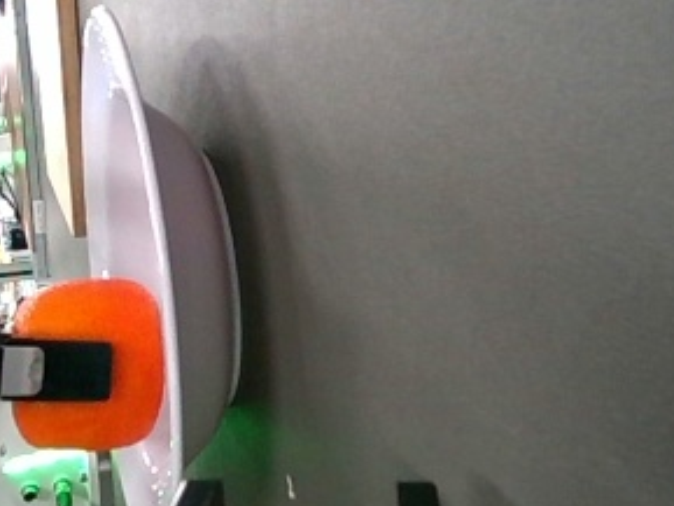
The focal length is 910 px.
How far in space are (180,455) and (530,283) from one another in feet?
0.521

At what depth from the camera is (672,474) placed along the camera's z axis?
120 mm

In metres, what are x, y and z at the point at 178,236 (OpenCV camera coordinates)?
(-0.049, -0.005, 0.281)

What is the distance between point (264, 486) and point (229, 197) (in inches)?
3.98

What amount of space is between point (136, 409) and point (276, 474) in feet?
0.226

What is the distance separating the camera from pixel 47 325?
0.334m

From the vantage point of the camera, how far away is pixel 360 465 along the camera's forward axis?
0.226 m

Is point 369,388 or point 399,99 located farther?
point 369,388

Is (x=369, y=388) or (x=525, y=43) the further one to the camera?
(x=369, y=388)

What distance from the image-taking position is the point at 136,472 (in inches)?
15.80

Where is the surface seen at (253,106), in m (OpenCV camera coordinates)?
(-0.026, -0.046, 0.283)

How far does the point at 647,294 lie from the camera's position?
121 mm

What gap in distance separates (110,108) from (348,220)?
0.204 metres

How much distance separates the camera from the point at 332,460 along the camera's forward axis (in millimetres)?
245

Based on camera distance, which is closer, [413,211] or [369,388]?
[413,211]

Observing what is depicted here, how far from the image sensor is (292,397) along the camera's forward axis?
274 mm

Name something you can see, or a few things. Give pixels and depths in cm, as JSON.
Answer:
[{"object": "plate", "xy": [171, 225], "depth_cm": 27.8}, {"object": "orange", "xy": [138, 362], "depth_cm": 33.6}]

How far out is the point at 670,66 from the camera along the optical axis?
112 mm
